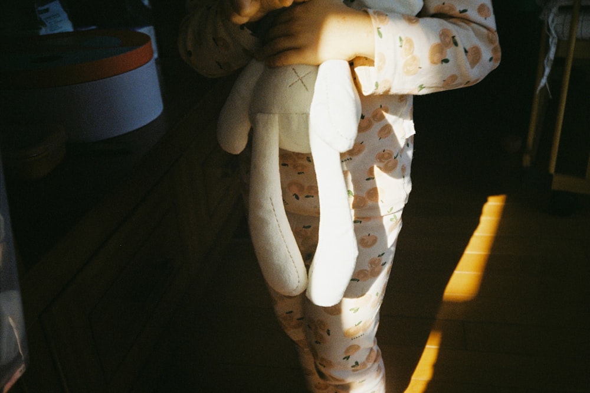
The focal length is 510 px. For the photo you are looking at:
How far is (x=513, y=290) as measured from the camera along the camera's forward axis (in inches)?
46.9

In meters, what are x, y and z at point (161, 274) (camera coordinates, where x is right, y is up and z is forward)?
(-0.21, -0.12, 0.81)

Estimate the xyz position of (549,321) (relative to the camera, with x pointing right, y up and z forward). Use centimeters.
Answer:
(54, -27, 110)

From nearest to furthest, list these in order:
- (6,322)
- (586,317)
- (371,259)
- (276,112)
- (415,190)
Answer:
(6,322) < (276,112) < (371,259) < (586,317) < (415,190)

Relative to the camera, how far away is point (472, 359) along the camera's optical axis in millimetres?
1028

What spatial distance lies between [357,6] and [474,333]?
760 mm

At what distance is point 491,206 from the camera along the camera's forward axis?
4.94ft

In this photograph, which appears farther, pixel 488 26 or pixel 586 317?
pixel 586 317

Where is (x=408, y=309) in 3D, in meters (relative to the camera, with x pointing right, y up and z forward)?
(0.26, -0.25, 1.16)

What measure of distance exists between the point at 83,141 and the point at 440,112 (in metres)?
1.61

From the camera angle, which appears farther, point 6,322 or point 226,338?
point 226,338

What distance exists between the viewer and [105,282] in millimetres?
678

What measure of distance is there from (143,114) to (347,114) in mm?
392

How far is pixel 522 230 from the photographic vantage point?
1.40 meters

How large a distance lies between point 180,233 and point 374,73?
49cm

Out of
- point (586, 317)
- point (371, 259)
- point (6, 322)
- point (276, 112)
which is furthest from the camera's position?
point (586, 317)

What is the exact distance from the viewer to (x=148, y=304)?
0.81 metres

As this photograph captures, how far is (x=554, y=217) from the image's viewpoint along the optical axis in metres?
1.44

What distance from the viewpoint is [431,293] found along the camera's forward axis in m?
1.20

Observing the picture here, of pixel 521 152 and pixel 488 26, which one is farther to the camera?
pixel 521 152

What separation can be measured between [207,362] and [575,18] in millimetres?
1179

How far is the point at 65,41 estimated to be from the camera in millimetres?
808

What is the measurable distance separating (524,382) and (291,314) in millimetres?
491
